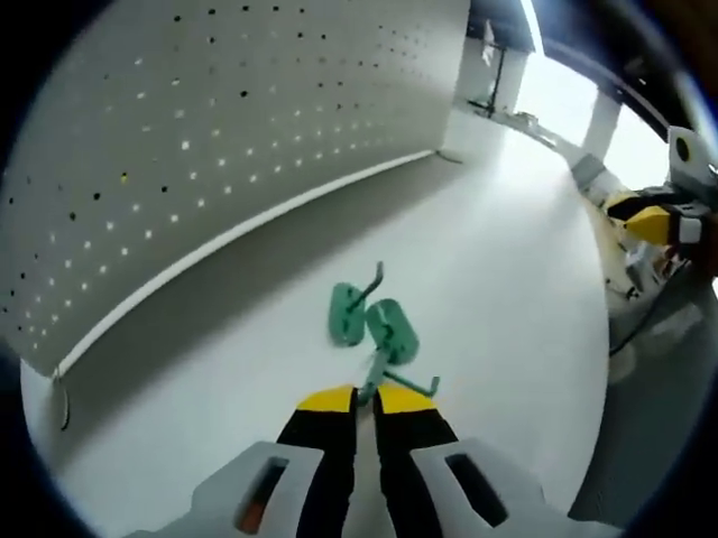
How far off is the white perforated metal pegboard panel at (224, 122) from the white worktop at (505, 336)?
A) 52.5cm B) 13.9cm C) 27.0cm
C
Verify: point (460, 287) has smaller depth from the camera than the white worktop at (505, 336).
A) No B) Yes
A
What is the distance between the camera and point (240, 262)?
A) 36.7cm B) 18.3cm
B
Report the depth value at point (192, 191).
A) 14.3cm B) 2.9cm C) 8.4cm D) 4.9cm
A
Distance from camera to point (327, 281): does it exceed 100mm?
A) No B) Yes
B
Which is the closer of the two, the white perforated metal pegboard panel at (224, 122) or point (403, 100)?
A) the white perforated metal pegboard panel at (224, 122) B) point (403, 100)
A
